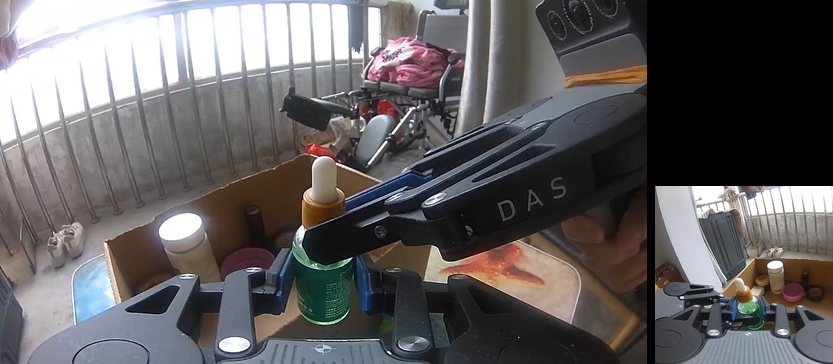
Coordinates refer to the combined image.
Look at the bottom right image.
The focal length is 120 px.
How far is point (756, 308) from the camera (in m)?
0.15
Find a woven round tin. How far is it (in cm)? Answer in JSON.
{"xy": [761, 280], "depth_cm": 43.2}
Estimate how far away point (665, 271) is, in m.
0.99
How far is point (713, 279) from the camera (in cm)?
111.3
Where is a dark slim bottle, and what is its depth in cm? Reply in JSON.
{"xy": [805, 279], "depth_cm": 35.2}
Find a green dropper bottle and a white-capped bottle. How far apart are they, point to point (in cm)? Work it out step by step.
Green dropper bottle: pixel (747, 301), depth ≈ 15.1 cm
White-capped bottle: pixel (775, 278), depth ≈ 37.3 cm
Offset across the image ≈ 8.8 cm
Depth offset = 37.3 - 15.1 = 22.2 cm
Total distance = √(offset across the image² + depth offset²) = √(8.8² + 22.2²) = 23.9 cm
